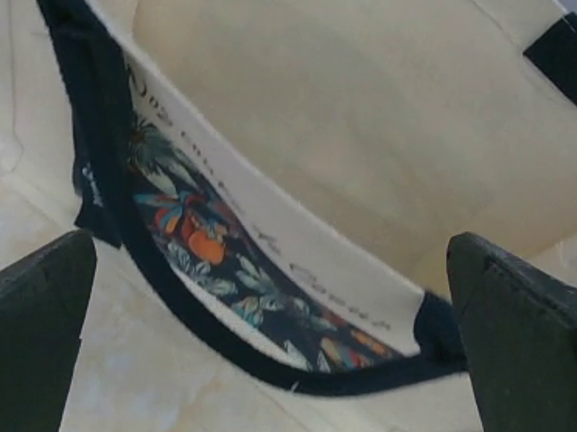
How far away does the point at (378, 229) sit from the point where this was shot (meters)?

Estimated at 0.457 m.

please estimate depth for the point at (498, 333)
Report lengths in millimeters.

Estimated at 119 mm.

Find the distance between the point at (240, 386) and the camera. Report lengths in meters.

That's 0.423 m.

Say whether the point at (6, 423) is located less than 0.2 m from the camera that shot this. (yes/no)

yes

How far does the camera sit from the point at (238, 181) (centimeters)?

22.5 cm or so.

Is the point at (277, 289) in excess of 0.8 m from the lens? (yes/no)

no

